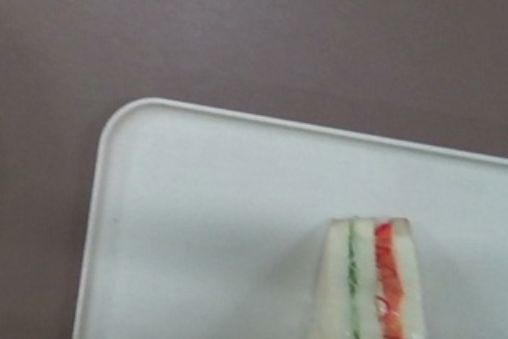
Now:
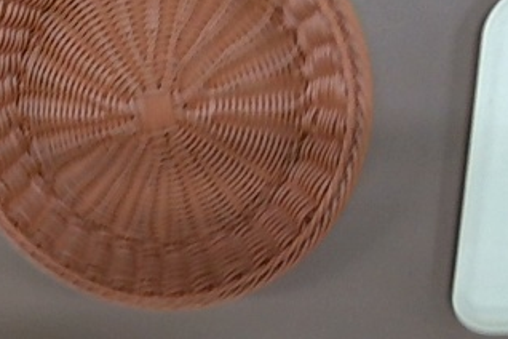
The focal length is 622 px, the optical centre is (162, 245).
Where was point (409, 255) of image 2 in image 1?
out of view
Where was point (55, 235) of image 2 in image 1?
out of view
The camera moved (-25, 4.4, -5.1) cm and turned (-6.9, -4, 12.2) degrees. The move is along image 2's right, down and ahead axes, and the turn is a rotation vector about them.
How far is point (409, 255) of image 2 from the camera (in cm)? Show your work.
Match in image 1: out of view, so can't triangulate
Estimated depth ≈ 49.8 cm
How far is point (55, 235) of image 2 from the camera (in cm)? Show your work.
Match in image 1: out of view, so can't triangulate
Estimated depth ≈ 49.0 cm
